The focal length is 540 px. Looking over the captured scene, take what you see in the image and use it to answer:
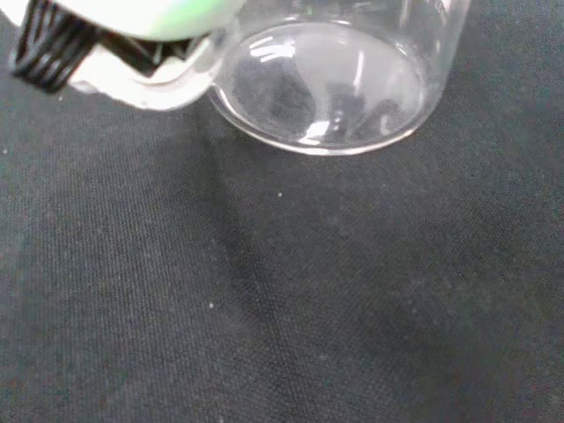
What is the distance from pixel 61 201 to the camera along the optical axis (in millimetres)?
123

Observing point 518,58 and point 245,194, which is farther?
point 518,58

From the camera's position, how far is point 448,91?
0.157m

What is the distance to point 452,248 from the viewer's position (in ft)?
0.390

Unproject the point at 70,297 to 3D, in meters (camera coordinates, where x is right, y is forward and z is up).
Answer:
(-0.042, 0.105, -0.017)

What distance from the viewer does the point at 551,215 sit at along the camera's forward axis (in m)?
0.126

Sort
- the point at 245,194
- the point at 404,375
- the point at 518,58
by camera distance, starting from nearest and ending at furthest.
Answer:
1. the point at 404,375
2. the point at 245,194
3. the point at 518,58

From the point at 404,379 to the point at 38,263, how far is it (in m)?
0.075

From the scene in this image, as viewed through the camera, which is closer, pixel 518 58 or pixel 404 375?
pixel 404 375

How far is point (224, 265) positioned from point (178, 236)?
1.3cm

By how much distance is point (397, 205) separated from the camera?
4.98 inches

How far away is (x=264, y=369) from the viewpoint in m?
0.099

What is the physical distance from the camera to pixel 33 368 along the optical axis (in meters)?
0.097

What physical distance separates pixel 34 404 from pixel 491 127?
12.5 centimetres

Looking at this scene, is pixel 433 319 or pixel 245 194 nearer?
pixel 433 319

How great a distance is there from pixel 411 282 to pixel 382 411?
0.029 m

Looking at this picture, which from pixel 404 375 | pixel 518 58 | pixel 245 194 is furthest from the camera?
pixel 518 58

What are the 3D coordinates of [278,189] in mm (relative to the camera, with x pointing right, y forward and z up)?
(-1, 129, 5)

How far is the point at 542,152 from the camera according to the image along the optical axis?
14.0cm

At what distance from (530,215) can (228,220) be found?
0.229ft

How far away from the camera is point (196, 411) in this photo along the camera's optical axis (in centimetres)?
9.4

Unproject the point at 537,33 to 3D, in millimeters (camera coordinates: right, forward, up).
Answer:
(82, 176, 58)
